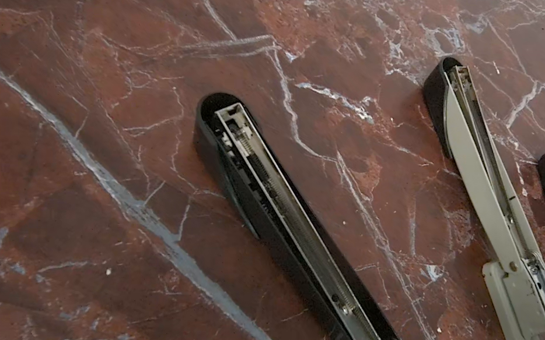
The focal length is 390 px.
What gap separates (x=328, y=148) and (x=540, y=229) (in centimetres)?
18.5

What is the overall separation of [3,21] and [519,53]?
0.382m

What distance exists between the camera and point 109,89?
216mm

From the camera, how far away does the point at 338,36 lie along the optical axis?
0.919 feet

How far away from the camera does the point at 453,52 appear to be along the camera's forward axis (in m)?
0.316

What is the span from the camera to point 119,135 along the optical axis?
208 mm

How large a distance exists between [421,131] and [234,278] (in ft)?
0.537

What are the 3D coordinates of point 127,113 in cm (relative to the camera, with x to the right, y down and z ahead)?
(-6.7, -2.5, 21.4)

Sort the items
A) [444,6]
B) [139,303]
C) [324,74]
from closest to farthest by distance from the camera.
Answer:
1. [139,303]
2. [324,74]
3. [444,6]

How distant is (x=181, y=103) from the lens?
0.738 feet

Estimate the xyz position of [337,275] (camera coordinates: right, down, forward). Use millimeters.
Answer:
(32, 47, 184)

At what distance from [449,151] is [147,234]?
19.8 cm

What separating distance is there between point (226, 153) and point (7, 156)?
0.287ft

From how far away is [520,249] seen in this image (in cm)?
22.2

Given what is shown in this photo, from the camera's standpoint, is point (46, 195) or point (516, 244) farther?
point (516, 244)

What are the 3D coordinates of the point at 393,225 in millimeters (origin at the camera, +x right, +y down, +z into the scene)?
(76, 32, 233)

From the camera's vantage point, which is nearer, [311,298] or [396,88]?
[311,298]

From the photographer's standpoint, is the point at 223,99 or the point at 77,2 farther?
the point at 77,2

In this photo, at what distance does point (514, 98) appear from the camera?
0.321 metres

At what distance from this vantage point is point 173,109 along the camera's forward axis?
0.222 metres

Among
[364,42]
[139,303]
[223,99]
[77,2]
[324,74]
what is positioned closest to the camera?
[139,303]

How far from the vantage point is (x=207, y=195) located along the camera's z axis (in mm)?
209

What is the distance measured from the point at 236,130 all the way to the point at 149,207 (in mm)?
52
